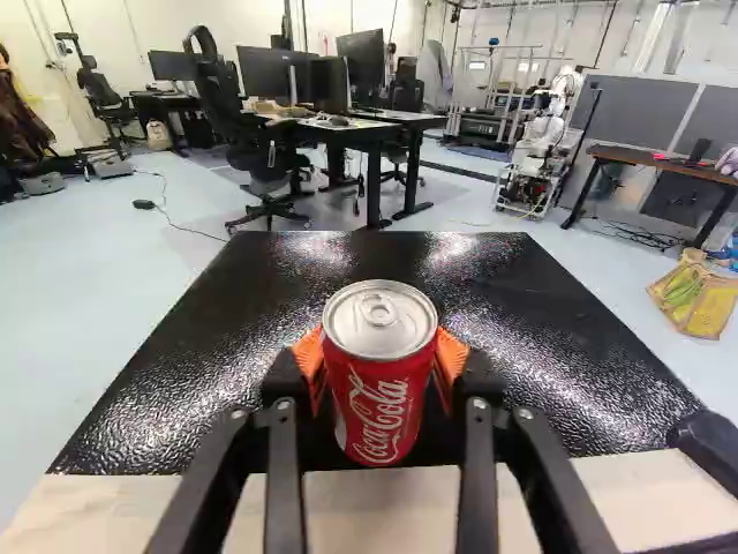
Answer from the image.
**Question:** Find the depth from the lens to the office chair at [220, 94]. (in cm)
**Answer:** 148.9 cm

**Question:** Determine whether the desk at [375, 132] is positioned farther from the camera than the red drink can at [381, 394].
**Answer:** yes

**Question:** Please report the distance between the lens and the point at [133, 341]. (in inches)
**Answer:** 48.5 in

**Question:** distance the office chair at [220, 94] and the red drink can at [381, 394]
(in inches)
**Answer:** 77.8 in

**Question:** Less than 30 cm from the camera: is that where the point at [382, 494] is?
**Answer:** yes

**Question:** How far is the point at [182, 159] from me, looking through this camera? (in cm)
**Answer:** 381.5 cm

